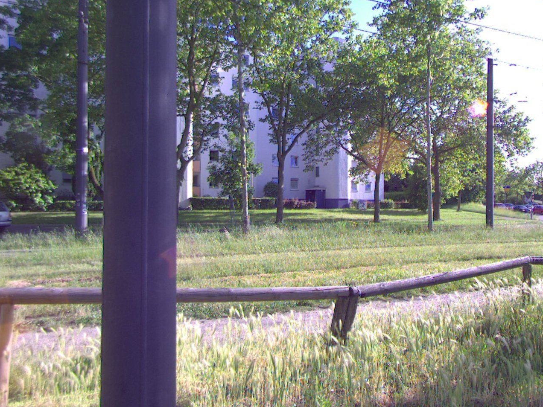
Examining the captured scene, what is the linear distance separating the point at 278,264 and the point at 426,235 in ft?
27.2

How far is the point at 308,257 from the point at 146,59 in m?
7.75

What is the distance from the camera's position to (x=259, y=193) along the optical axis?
50525 mm

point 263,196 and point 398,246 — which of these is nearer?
point 398,246

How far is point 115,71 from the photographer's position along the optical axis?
1.84m

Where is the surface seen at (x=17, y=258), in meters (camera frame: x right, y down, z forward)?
(-5.45, 1.15, 9.60)

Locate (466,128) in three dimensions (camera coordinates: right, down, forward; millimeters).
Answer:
(15413, -5665, 31972)

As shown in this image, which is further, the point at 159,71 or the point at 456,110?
the point at 456,110

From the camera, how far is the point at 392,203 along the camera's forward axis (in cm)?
5534

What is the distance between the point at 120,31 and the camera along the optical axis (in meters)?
1.85

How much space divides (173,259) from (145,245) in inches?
83.7

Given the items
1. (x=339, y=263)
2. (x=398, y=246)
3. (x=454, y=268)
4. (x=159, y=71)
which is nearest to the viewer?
(x=159, y=71)

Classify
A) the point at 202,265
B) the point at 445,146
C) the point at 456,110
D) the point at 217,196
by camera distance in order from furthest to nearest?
the point at 217,196
the point at 445,146
the point at 456,110
the point at 202,265

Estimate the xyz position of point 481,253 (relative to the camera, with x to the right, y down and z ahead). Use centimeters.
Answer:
(537, 123, 1038)

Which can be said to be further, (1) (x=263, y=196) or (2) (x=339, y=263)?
(1) (x=263, y=196)

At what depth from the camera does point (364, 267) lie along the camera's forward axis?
8.27m

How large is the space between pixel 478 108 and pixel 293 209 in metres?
17.4

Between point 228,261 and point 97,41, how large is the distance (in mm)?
6957

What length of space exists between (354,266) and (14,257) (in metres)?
7.27

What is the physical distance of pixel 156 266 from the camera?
819cm

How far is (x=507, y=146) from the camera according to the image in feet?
108

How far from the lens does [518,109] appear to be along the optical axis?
30.7m

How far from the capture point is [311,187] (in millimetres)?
54430
